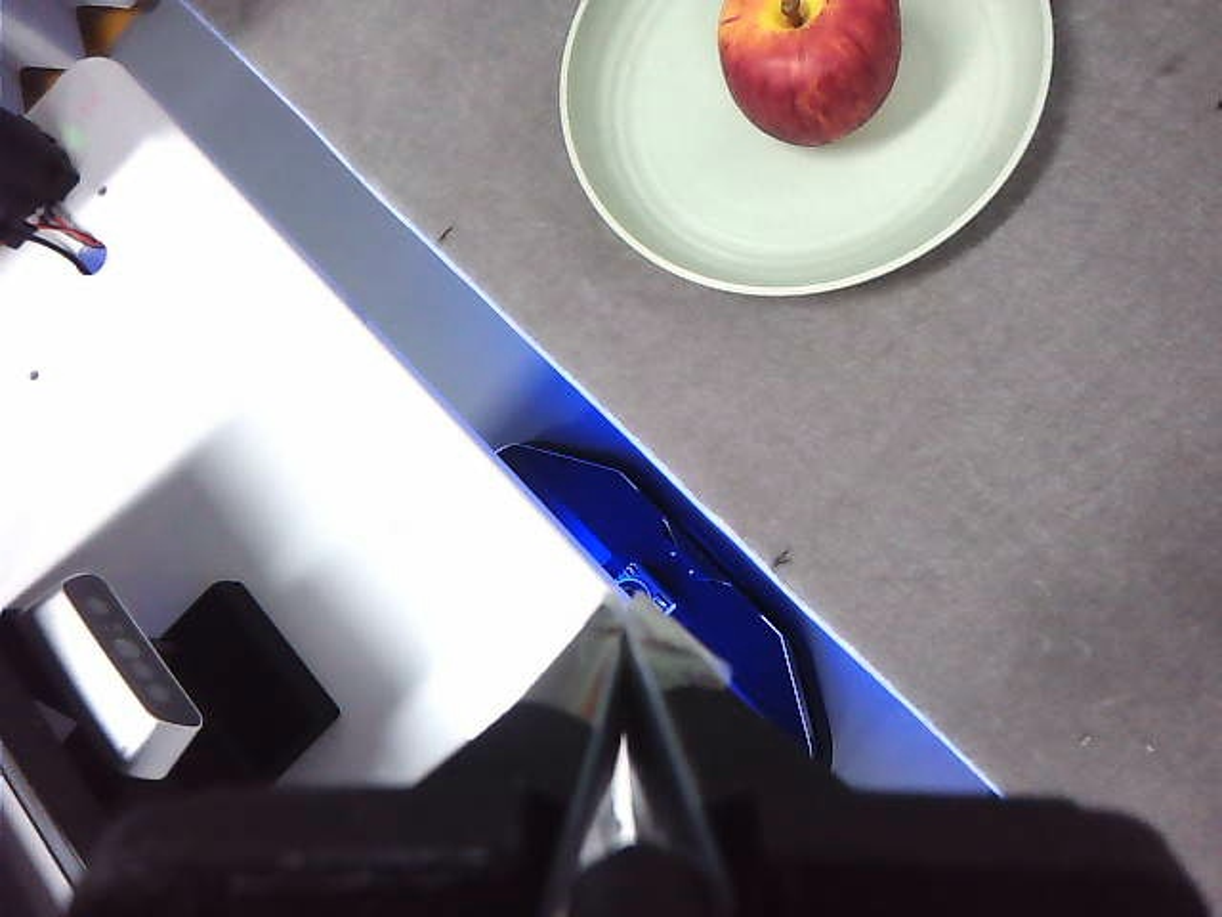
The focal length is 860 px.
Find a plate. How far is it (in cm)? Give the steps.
Pixel: (739, 211)
Edge pixels: (568, 148), (1026, 148)
Span in pixels = 1026 − 568 = 458 px
Real span ≈ 18.7 cm
Distance from the camera = focal length × real span ÷ span in pixels = 860 × 18.7 ÷ 458 = 35.1 cm
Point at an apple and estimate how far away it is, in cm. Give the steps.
Pixel: (808, 65)
Edge pixels: (724, 73), (896, 73)
Span in pixels = 896 − 724 = 172 px
Real span ≈ 6.5 cm
Distance from the camera = focal length × real span ÷ span in pixels = 860 × 6.5 ÷ 172 = 32.5 cm
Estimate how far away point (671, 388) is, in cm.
37.8
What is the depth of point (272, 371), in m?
0.423
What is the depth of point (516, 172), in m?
0.409
